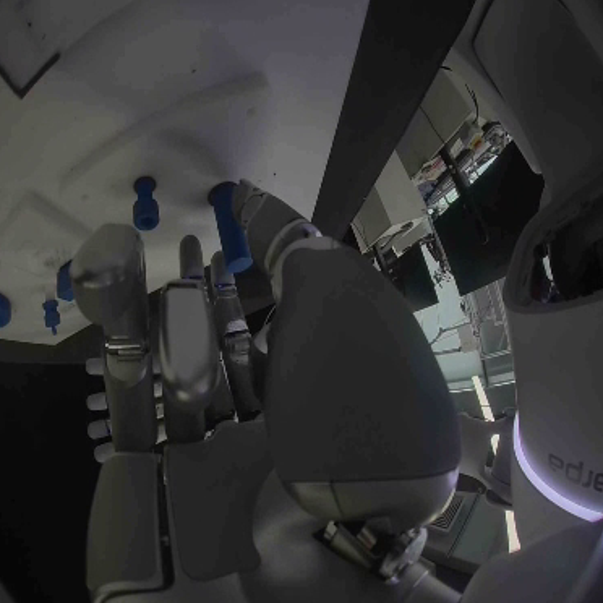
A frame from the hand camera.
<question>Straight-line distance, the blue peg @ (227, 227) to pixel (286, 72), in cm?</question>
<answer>7.3 cm</answer>
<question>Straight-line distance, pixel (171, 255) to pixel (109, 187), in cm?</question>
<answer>9.2 cm</answer>
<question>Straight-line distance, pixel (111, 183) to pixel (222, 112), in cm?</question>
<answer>6.3 cm</answer>
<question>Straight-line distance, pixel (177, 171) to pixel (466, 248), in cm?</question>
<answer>123.3 cm</answer>
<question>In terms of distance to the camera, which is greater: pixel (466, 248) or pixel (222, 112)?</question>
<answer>pixel (466, 248)</answer>
